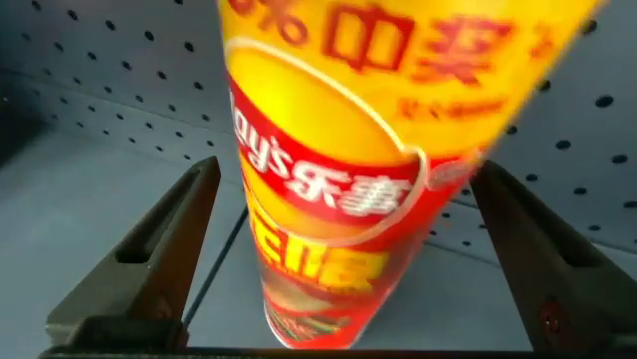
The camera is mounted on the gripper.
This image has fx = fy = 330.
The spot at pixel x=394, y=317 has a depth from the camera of 212 millimeters.
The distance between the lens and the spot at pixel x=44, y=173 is 254 millimeters.
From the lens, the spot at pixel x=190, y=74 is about 201 millimeters away.
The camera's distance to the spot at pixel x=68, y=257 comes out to 215 millimeters.
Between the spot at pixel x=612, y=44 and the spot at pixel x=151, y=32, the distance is 218 millimeters.
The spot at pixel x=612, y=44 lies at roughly 128 millimeters from the camera.
